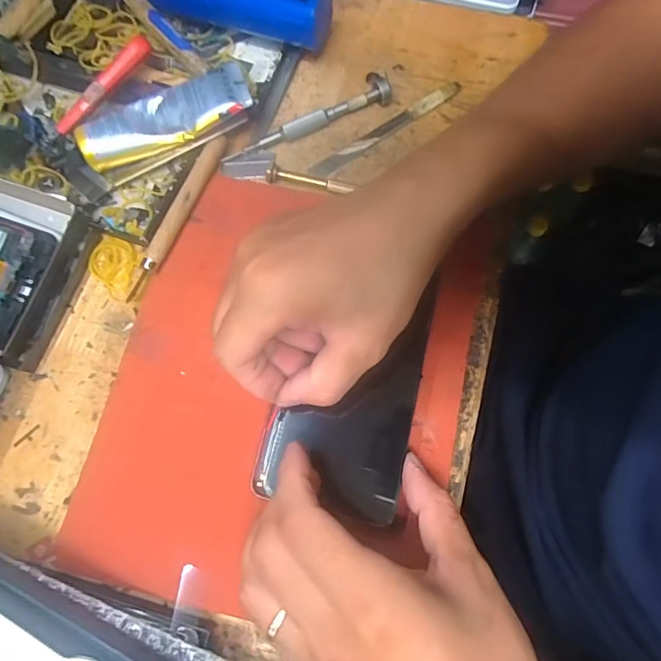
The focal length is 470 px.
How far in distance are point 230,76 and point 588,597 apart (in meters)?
0.432

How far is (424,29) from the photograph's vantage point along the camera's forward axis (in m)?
0.356

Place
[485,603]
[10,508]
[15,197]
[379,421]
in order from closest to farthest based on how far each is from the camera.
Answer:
1. [485,603]
2. [10,508]
3. [15,197]
4. [379,421]

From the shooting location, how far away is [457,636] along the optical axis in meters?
0.181

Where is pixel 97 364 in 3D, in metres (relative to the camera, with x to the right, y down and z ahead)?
(-0.145, 0.021, 0.292)

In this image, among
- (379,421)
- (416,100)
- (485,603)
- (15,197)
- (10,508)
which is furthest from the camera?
(379,421)

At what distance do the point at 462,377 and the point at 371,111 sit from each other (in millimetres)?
201

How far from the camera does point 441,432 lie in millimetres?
272

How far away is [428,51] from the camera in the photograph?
35.0 centimetres

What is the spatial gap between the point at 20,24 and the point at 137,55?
11.4cm

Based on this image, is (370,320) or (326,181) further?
(326,181)

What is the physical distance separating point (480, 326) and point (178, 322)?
0.188 m

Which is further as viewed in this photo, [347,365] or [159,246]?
[159,246]

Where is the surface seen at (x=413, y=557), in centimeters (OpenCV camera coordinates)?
(4.3, 11.9, 24.7)

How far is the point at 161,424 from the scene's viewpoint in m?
0.282

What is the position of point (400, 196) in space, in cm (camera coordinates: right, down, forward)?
(3.2, -6.0, 21.2)

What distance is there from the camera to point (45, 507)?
26.9 centimetres

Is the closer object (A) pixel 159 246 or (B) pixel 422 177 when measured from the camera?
(B) pixel 422 177

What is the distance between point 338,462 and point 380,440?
0.190 ft

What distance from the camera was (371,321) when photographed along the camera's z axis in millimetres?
214

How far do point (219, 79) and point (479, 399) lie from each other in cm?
26.1

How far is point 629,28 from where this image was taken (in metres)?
0.250

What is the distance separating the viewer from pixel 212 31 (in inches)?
13.79
